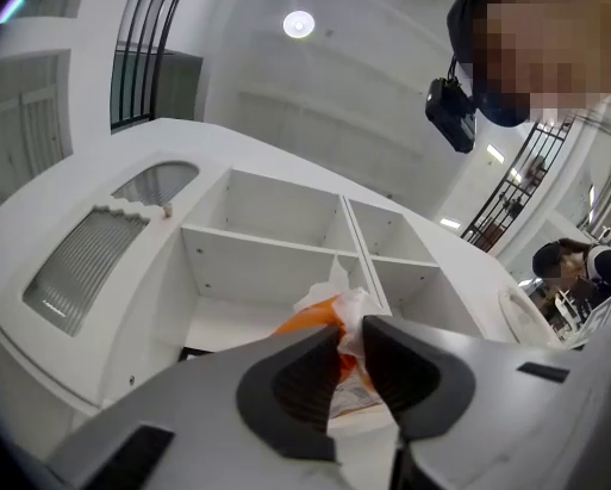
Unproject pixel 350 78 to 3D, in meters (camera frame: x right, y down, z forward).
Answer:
(0.712, -3.146, 2.521)

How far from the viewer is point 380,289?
13.41 inches

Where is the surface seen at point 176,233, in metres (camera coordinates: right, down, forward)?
(-0.243, -0.020, 0.313)

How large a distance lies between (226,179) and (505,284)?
218.5 cm

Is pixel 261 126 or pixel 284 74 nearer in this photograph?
pixel 284 74

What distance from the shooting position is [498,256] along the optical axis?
6.769 ft

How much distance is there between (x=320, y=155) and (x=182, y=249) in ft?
12.61

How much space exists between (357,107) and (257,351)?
4.11 m

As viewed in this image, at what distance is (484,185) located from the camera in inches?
122.97

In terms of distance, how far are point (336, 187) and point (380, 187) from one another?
10.523 feet

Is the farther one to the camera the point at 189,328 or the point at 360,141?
the point at 360,141

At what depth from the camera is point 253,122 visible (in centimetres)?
316.8

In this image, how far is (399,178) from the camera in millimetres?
3802

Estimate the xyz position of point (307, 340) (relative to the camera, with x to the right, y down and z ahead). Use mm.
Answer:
(0, 51, 92)

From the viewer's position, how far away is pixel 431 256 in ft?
1.58

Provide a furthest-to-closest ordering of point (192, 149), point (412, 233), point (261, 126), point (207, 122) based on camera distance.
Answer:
point (261, 126)
point (207, 122)
point (192, 149)
point (412, 233)

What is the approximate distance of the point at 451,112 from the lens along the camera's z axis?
0.12 m

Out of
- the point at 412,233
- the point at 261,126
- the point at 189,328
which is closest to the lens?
the point at 189,328

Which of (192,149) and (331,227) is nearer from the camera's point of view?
(331,227)

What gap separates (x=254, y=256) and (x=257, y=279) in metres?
0.08

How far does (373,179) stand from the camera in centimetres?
388.9

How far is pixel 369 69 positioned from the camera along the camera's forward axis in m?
2.35

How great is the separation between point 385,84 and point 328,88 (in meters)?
1.15
